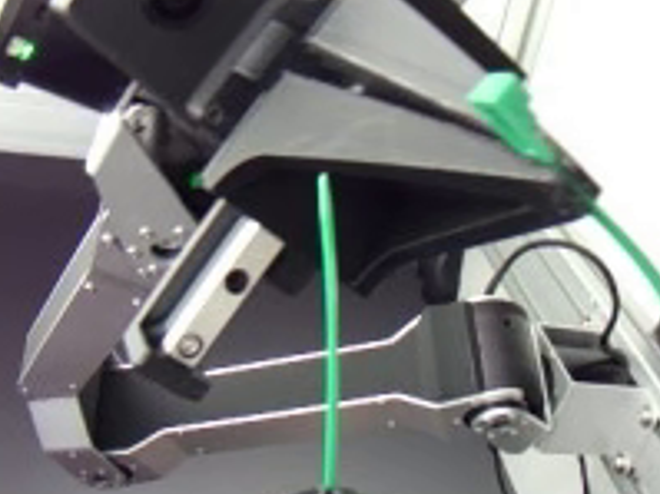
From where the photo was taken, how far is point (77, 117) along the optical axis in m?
0.721

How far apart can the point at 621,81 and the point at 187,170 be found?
441mm

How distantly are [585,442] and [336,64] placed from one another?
1.207 ft

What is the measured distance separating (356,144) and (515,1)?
2.154 feet

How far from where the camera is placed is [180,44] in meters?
0.185

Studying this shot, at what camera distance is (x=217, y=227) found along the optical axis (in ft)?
0.616

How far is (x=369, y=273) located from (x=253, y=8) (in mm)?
75

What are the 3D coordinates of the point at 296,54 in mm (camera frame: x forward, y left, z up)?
(177, 8, 46)

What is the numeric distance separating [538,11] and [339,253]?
63.3cm

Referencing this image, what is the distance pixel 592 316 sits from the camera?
519 mm

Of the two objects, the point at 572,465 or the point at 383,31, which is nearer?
the point at 383,31

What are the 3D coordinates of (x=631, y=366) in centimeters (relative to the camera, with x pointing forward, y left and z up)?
(46.1, -19.7, -7.6)

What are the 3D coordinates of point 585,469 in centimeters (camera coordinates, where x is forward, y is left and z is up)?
(53.2, -19.4, -16.7)

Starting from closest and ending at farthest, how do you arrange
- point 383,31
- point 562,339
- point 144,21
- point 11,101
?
point 383,31, point 144,21, point 562,339, point 11,101

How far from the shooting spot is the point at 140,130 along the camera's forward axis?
24.6cm

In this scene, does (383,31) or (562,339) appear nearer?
(383,31)

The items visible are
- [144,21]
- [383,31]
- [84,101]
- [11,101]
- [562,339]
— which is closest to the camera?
[383,31]

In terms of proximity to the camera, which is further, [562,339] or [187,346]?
[562,339]

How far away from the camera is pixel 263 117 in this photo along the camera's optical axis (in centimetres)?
15.9

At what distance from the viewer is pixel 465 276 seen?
2.747ft

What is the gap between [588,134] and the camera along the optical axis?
0.626 m

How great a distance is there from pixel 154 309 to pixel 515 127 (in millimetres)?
114

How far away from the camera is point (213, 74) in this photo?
0.186 metres
